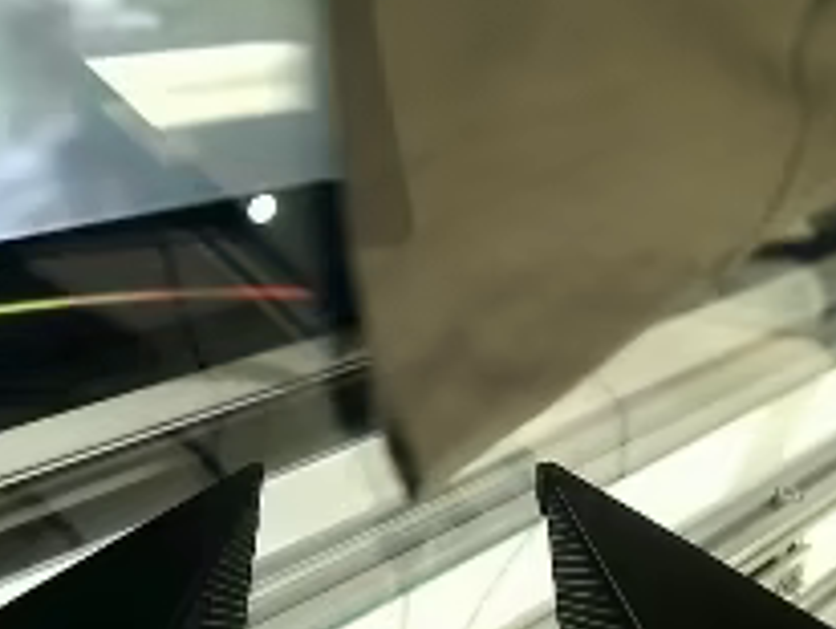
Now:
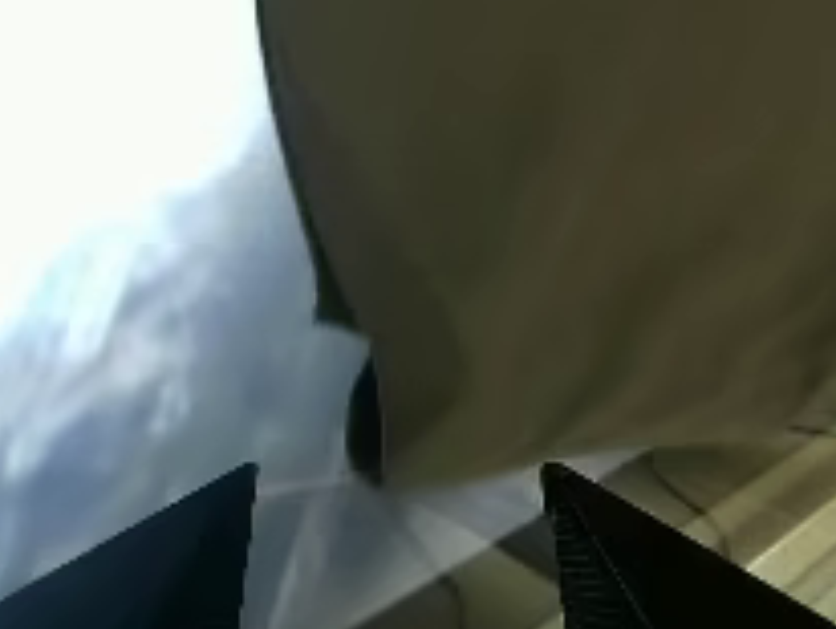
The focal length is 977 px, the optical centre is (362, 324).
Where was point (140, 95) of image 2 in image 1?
out of view
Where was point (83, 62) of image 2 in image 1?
out of view
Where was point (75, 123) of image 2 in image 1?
out of view
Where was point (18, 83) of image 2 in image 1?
out of view
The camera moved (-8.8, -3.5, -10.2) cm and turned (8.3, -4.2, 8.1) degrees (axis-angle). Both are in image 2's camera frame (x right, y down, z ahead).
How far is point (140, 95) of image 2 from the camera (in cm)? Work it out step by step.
In image 1: out of view, so can't triangulate
Estimated depth ≈ 15.7 cm
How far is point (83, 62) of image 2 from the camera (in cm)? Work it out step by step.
In image 1: out of view, so can't triangulate
Estimated depth ≈ 15.0 cm
